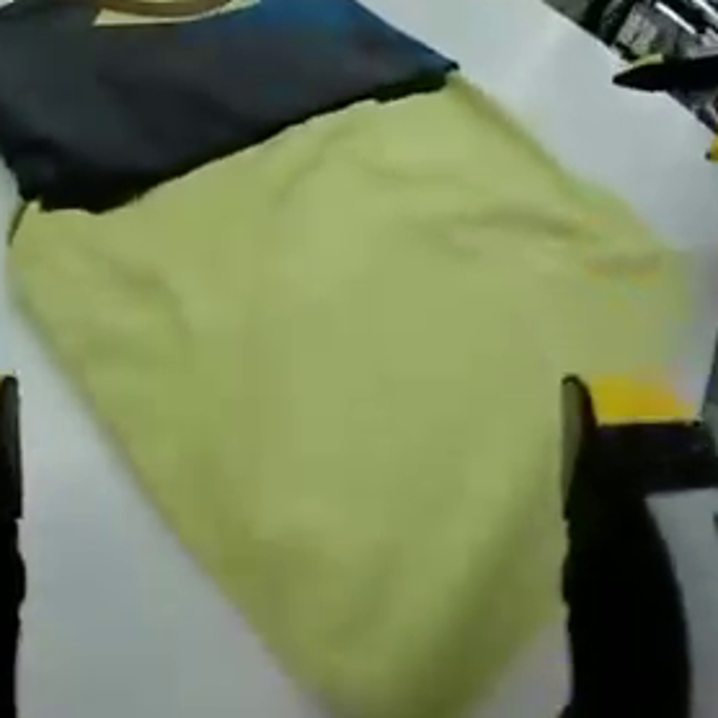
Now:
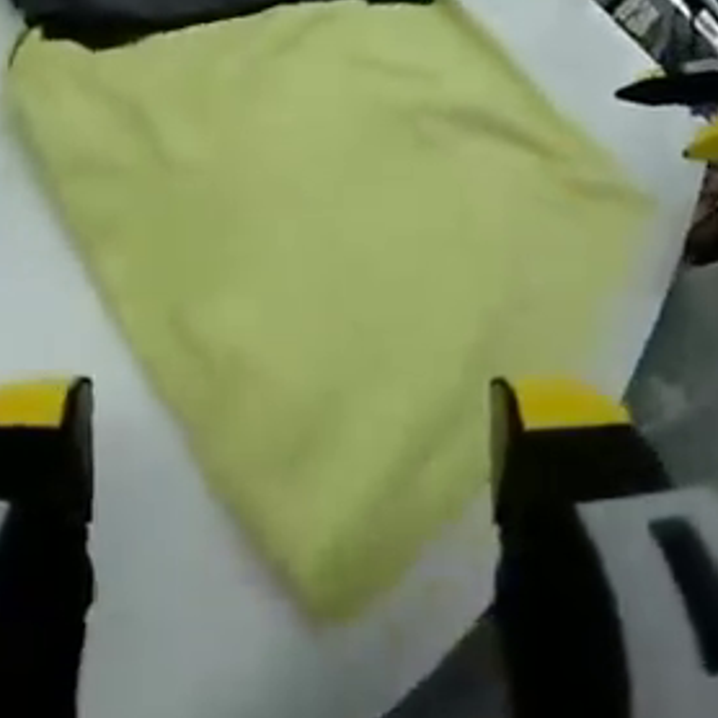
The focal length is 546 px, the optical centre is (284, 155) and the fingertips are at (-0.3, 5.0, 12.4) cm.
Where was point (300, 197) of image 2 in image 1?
[335, 349]
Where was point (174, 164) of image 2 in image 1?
[197, 333]
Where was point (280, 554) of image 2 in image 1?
[353, 711]
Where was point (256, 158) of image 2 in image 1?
[284, 313]
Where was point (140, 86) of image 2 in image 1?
[152, 249]
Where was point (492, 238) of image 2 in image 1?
[536, 349]
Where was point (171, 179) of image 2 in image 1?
[196, 351]
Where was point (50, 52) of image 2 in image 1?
[52, 226]
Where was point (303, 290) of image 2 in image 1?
[348, 450]
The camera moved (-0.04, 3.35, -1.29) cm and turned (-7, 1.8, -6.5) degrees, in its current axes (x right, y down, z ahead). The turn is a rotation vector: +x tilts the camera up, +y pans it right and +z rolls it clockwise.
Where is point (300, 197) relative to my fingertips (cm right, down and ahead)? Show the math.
Match in image 1: (335, 349)
Lens distortion: too large to triangulate
Estimated depth ≈ 21.6 cm
Right of the camera = (x - centre x) * depth / focal length = (300 - 284) * 21.6 / 546 = 0.6 cm
Down from the camera = (y - centre y) * depth / focal length = (197 - 155) * 21.6 / 546 = 1.7 cm
Offset = (right, down, depth) - fingertips = (0.6, 1.7, 21.6) - (-0.3, 5.0, 12.4) = (0.9, -3.3, 9.2) cm
Between the fingers? no
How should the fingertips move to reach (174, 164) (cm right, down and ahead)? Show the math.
Match in image 1: (197, 333)
Lens distortion: too large to triangulate
Estimated depth ≈ 20.0 cm
Right of the camera = (x - centre x) * depth / focal length = (174 - 284) * 20.0 / 546 = -4.0 cm
Down from the camera = (y - centre y) * depth / focal length = (164 - 155) * 20.0 / 546 = 0.3 cm
Offset = (right, down, depth) - fingertips = (-4.0, 0.3, 20.0) - (-0.3, 5.0, 12.4) = (-3.7, -4.7, 7.6) cm
Between the fingers? no
